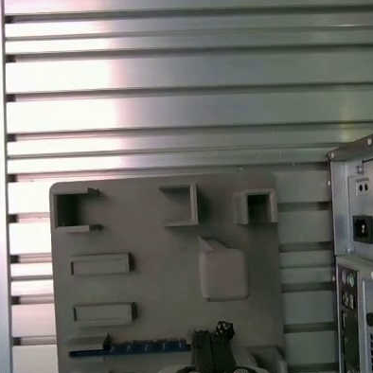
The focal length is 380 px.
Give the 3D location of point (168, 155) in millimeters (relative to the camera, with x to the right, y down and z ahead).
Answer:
(-18, -30, 371)

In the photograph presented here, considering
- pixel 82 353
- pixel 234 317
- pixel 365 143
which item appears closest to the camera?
pixel 365 143

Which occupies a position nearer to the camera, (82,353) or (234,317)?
(82,353)

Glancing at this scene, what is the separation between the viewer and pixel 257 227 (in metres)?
0.362

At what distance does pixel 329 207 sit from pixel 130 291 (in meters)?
0.212

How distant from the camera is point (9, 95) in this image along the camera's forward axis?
1.232ft

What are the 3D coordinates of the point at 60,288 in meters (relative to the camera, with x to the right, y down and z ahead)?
(-0.120, 0.097, 0.353)

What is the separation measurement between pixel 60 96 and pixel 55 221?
13.3cm

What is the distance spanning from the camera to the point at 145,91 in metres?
0.376

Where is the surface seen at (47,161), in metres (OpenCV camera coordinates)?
(-0.138, -0.025, 0.370)

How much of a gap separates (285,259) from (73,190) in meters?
0.210

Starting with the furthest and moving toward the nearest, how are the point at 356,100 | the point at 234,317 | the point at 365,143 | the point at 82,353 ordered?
the point at 356,100 → the point at 234,317 → the point at 82,353 → the point at 365,143

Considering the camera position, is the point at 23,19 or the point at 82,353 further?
the point at 23,19

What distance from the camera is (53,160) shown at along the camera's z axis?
0.370 metres

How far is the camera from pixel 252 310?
1.169 ft

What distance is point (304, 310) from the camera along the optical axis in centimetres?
36.3

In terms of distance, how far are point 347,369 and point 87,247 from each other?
267mm

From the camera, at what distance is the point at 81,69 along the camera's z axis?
37.7 centimetres

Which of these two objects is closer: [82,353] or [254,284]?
[82,353]

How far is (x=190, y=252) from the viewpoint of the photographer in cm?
35.8

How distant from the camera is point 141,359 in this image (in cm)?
34.8

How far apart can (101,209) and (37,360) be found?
0.159 meters

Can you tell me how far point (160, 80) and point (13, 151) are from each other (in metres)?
0.161
